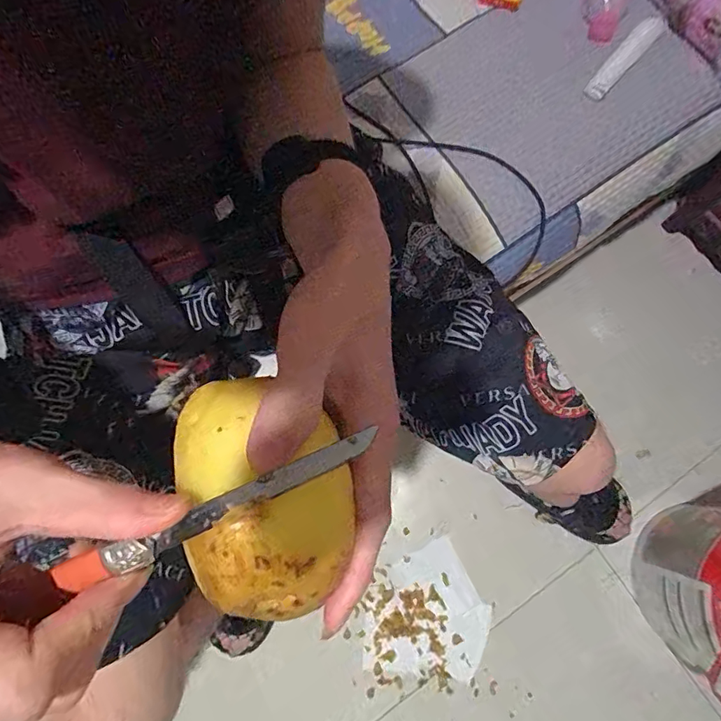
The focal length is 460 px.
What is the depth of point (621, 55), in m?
0.622
